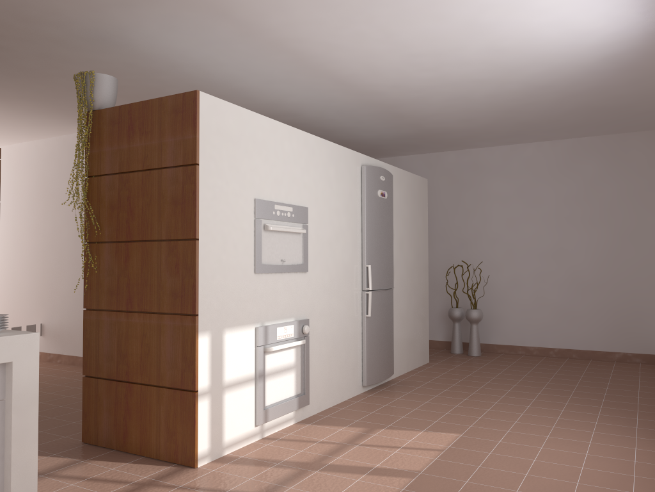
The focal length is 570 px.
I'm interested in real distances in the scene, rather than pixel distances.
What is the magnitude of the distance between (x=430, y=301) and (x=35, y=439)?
221 inches

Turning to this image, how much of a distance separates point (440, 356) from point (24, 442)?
5050 mm

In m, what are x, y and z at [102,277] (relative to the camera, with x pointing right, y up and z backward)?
(-1.34, -0.18, -3.36)

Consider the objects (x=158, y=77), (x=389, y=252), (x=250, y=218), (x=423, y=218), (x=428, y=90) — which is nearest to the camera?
(x=250, y=218)

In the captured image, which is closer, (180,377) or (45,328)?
(180,377)

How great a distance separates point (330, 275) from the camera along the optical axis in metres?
4.28

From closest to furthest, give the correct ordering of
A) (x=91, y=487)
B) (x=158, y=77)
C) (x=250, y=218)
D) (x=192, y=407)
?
(x=91, y=487) → (x=192, y=407) → (x=250, y=218) → (x=158, y=77)

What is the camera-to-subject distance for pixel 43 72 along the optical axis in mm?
4224

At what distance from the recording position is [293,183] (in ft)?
12.6

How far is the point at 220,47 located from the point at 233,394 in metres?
2.22

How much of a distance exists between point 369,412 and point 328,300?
86cm

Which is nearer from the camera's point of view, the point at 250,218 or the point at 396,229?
the point at 250,218

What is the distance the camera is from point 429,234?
7295 mm

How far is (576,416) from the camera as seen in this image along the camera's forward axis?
3.97m

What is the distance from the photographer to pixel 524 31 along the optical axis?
11.5ft

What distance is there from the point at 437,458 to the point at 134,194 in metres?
2.25

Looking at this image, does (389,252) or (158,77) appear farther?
(389,252)

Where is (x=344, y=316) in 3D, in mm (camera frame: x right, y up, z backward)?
(133, -551, -4460)

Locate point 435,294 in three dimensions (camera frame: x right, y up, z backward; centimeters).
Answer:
(138, -62, -723)

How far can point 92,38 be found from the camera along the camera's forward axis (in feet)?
11.8

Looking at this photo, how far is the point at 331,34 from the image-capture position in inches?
139

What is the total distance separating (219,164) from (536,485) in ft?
7.61

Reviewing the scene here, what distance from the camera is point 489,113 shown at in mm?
5415
